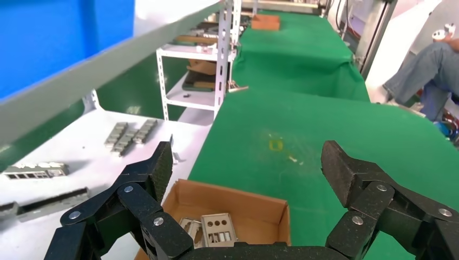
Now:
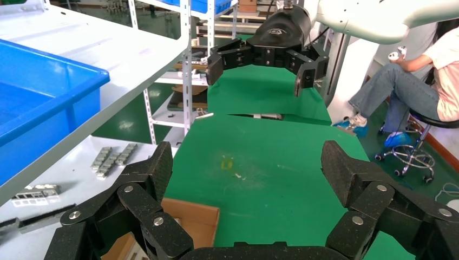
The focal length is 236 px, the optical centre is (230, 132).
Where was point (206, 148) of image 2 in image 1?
[247, 124]
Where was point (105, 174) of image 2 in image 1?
[121, 154]
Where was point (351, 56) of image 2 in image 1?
[392, 32]
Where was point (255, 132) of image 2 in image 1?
[302, 108]
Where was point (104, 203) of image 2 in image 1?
on the gripper
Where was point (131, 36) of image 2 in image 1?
out of view
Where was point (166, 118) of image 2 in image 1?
[181, 98]
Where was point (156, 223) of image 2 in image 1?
on the gripper
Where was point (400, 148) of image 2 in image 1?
hidden
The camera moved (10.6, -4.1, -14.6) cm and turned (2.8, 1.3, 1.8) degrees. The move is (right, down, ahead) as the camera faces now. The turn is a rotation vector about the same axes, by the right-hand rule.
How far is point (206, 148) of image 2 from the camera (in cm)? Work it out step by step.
Match in image 1: (247, 124)
Lens distortion: small
With the camera's turn undone = (247, 124) rotated by (-2.8, -1.3, -1.8) degrees = (242, 135)
Parallax in x = 242 - 206 = 36 px
Pixels from centre = 242 - 230 = 12 px
Depth = (focal length * move right - pixels from centre * move ahead) / parallax = (236 * 10.6 - 12 * (-14.6)) / 36 = (2501.6 - (-175.2)) / 36 = 2676.8 / 36 = 74.4 cm
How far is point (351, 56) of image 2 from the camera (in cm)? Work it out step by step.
Match in image 1: (392, 32)
Lens distortion: small
With the camera's turn undone = (392, 32) rotated by (-2.8, -1.3, -1.8) degrees = (378, 42)
Parallax in x = 378 - 351 = 27 px
Pixels from centre = 378 - 230 = 148 px
Depth = (focal length * move right - pixels from centre * move ahead) / parallax = (236 * 10.6 - 148 * (-14.6)) / 27 = (2501.6 - (-2160.8)) / 27 = 4662.4 / 27 = 172.7 cm
